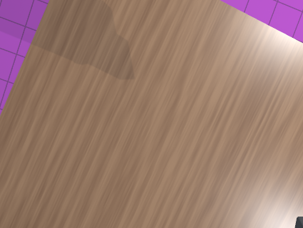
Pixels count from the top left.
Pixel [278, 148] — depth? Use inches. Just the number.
7.9

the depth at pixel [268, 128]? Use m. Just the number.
0.202

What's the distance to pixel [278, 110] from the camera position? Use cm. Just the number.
20.1

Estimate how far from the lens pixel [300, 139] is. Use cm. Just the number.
20.1

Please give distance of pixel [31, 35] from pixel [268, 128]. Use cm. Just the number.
16.5

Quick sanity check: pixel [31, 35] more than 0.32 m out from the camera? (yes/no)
No

